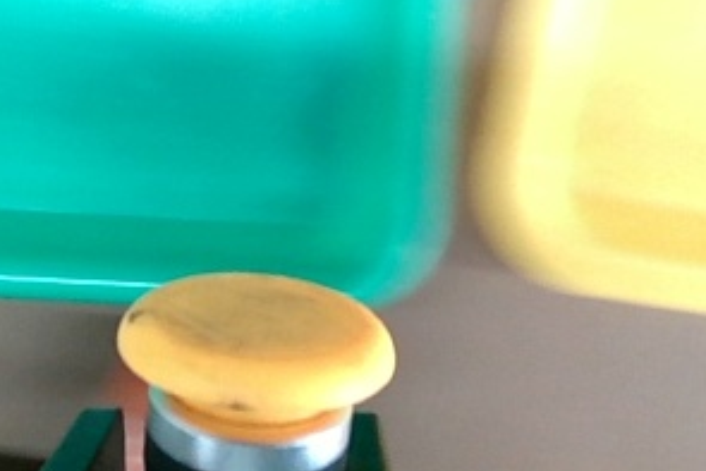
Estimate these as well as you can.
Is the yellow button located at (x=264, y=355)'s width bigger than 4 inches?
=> No
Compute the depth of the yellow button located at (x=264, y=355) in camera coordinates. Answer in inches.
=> 5
